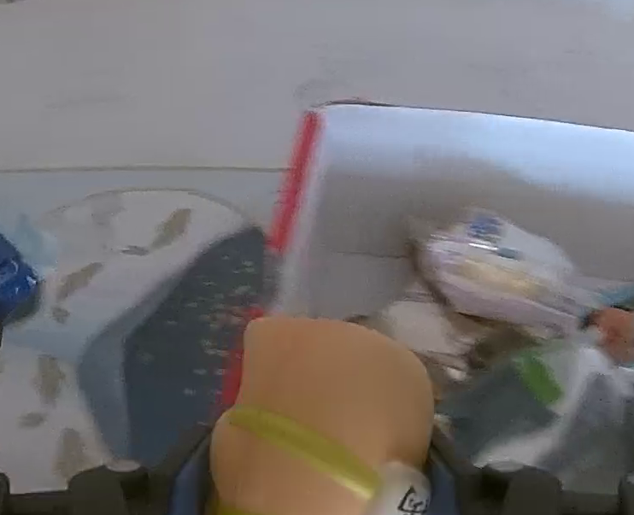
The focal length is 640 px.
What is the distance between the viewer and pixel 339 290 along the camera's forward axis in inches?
14.17

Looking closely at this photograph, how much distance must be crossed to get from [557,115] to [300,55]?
8.65 inches

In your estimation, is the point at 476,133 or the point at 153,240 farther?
the point at 153,240

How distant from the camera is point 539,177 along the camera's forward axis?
0.309 meters

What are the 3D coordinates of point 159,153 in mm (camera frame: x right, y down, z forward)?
(-118, -78, 462)

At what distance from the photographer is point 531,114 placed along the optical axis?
457 mm

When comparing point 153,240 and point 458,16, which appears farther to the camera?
point 458,16

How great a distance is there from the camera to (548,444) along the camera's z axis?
0.222m

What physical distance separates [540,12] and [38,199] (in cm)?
47.6

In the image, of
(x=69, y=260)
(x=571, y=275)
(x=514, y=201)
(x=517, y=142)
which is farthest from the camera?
(x=69, y=260)

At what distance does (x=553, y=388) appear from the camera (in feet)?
0.805

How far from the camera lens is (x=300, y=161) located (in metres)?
0.288

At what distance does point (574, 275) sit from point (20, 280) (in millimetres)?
227

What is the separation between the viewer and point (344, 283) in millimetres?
363

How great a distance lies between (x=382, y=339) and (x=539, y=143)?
21.1 centimetres

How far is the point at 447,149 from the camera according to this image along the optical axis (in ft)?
1.013

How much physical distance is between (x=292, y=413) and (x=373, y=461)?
1.7cm

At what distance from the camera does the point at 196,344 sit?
35.3 cm

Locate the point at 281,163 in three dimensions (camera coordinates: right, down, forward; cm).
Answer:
(-2.5, -6.6, 44.2)

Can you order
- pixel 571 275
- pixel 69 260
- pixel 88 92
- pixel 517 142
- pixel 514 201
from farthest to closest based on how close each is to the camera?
pixel 88 92, pixel 69 260, pixel 514 201, pixel 517 142, pixel 571 275

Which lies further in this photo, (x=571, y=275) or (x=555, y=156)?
(x=555, y=156)

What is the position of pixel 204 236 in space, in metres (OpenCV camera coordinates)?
(-0.072, -0.014, 0.404)

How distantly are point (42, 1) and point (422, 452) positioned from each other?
744 mm
